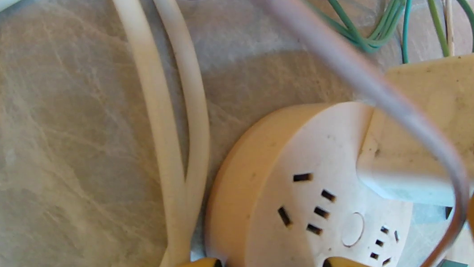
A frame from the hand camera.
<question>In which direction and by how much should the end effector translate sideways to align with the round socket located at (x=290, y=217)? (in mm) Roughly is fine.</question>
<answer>Right 14mm</answer>
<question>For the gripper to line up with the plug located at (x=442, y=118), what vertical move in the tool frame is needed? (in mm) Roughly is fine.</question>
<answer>Up 41mm</answer>
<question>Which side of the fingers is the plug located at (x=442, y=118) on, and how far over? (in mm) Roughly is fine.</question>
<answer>Right 67mm</answer>
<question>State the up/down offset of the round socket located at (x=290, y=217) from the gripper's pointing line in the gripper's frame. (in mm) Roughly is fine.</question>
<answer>Up 12mm</answer>
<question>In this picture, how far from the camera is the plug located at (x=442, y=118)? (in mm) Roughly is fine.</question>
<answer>89mm</answer>
